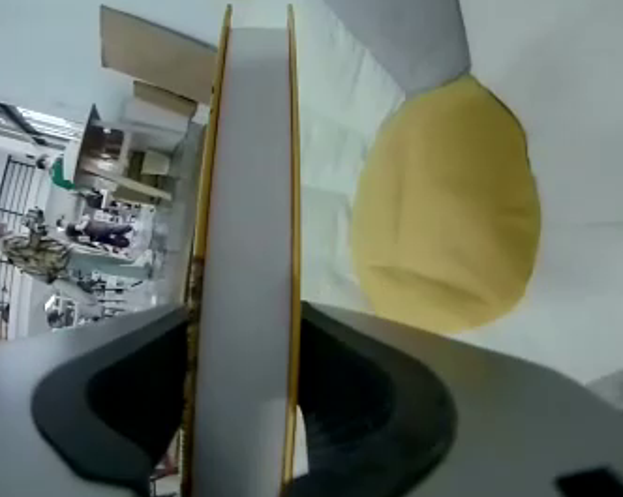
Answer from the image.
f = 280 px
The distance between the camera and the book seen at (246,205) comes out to 0.084m.
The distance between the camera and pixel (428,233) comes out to 0.416m.
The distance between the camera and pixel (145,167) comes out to 2.601m.
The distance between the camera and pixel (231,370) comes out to 0.086m.
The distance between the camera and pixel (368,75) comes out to 0.482m.
